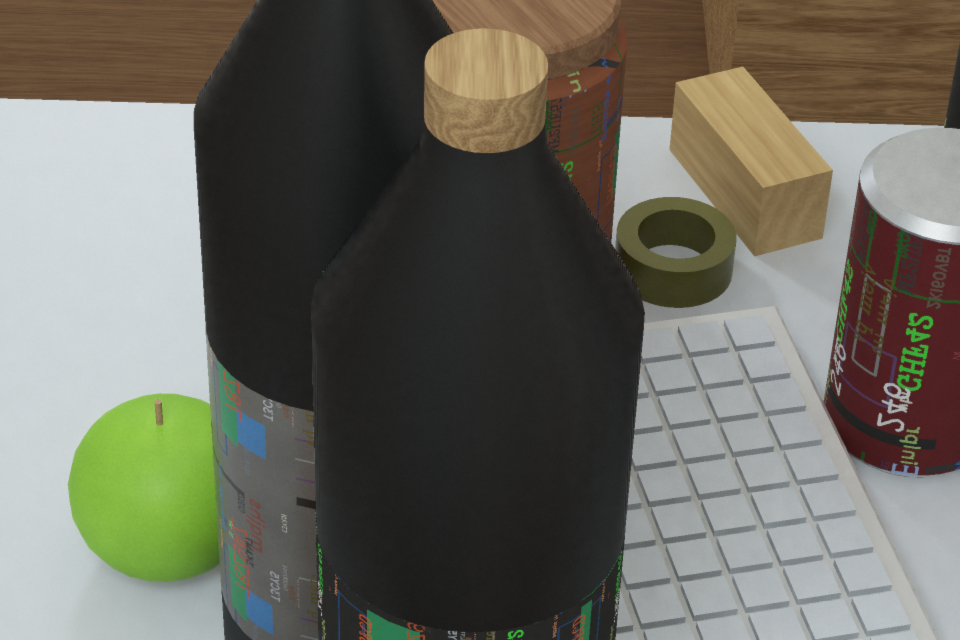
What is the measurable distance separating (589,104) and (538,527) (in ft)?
0.994

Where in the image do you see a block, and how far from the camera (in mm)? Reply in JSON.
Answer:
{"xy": [750, 160], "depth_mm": 1032}

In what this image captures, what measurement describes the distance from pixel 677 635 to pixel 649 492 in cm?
7.0

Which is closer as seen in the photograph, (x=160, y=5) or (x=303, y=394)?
(x=303, y=394)

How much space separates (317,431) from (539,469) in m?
0.067

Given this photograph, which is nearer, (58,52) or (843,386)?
(843,386)

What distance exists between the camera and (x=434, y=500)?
64.1 cm

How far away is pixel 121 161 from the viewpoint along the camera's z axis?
1.080 meters

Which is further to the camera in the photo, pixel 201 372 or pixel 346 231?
pixel 201 372

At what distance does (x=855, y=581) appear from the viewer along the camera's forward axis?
879mm

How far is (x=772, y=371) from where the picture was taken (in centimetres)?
96.2

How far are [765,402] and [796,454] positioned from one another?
3.0cm

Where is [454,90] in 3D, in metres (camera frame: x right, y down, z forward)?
(-0.006, -0.055, 0.594)

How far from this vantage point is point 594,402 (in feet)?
2.075

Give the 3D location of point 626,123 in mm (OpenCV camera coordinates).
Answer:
(65, -88, 1111)

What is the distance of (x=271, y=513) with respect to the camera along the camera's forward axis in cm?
77.2

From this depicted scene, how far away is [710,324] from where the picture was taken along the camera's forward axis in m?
0.982

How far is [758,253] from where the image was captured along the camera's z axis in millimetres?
1042
